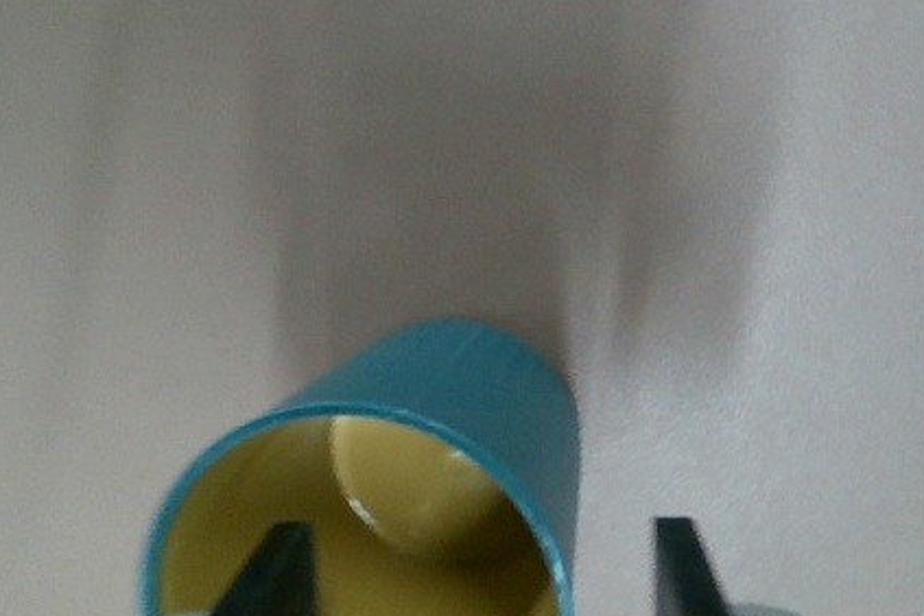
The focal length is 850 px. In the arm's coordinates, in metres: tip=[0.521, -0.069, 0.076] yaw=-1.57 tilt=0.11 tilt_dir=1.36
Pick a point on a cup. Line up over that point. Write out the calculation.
Cup: pixel (429, 462)
Going straight down, the gripper lands at: (526, 432)
Gap right in the picture ≈ -0.027 m
Gap up in the picture ≈ -0.008 m
Picture right, in the arm's axes = (cos(yaw), sin(yaw)) = (cos(-1.57), sin(-1.57)) = (0.001, -1.000)
Picture up, in the arm's axes = (-sin(yaw), cos(yaw)) = (1.000, 0.001)
Move = gap right × picture right + gap up × picture up = -0.027 × (0.001, -1.000) + (-0.008) × (1.000, 0.001) = (-0.008, 0.027) m
New position = tip + move = (0.521, -0.069) + (-0.008, 0.027) = (0.513, -0.042) m
Distance to move = √((-0.008)² + 0.027²) = 0.028 m
Already lined up (within 0.02 m)? 0.028 ≥ 0.02, so no
